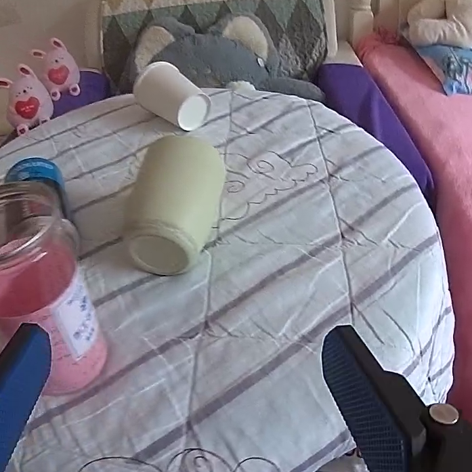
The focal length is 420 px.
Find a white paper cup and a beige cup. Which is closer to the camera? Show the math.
White paper cup: at (160, 89), depth ≈ 51.5 cm
Beige cup: at (171, 212), depth ≈ 31.1 cm
Comparison: 31.1 < 51.5
Answer: beige cup
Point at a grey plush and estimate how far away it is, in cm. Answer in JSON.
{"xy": [212, 59], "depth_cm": 101.3}
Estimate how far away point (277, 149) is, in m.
0.455
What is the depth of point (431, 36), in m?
0.935
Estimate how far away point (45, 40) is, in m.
1.388
